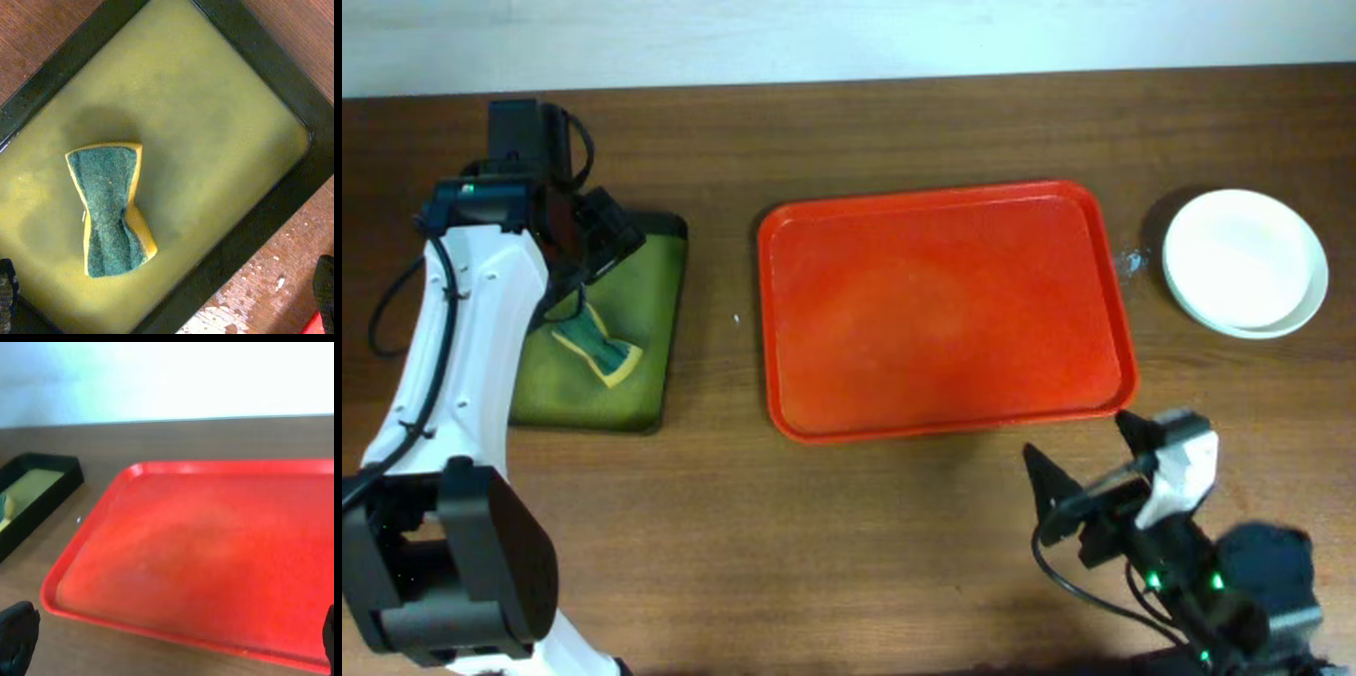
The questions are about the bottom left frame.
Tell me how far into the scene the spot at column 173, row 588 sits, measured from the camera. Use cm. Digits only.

35.4

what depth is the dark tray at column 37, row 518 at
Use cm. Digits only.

51.1

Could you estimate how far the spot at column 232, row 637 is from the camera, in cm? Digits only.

29.3

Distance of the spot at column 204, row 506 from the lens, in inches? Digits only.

17.6

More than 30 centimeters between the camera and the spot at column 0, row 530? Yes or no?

Yes

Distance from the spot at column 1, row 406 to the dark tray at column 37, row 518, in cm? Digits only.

58.1

